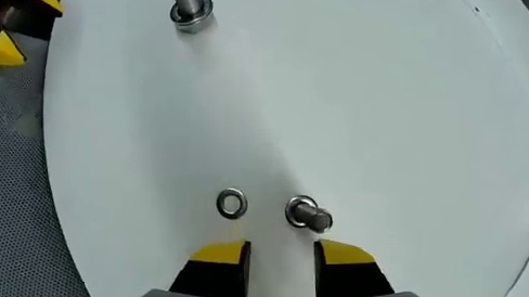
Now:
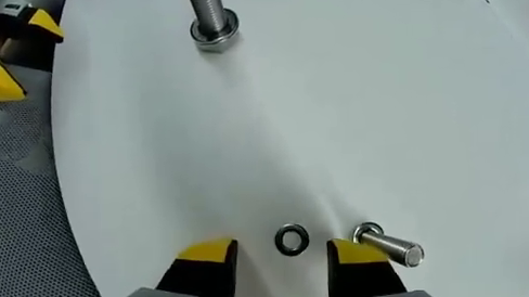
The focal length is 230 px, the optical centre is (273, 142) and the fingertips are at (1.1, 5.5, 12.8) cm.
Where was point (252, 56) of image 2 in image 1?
[222, 38]
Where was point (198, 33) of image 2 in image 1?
[177, 15]
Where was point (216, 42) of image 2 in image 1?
[191, 24]
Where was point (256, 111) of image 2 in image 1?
[225, 90]
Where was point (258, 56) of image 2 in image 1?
[227, 39]
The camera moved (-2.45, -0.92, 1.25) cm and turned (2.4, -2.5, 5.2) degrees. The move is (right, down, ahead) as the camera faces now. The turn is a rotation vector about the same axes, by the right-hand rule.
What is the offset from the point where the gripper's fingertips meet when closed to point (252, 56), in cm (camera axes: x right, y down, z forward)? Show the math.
Same point in image 1: (222, 38)
Lens distortion: too large to triangulate
Depth ≈ 15.9 cm
Right of the camera ≈ -1.5 cm
Down from the camera ≈ -6.2 cm
From the fingertips = (right, down, depth) - fingertips = (-1.5, -6.2, 15.9) - (1.1, 5.5, 12.8) = (-2.6, -11.7, 3.1) cm
Is that point where the fingertips would close? no
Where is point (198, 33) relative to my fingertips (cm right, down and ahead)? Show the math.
Same point in image 1: (177, 15)
Lens distortion: too large to triangulate
Depth ≈ 14.9 cm
Right of the camera ≈ -5.5 cm
Down from the camera ≈ -8.0 cm
From the fingertips = (right, down, depth) - fingertips = (-5.5, -8.0, 14.9) - (1.1, 5.5, 12.8) = (-6.6, -13.5, 2.1) cm
Is that point where the fingertips would close? no
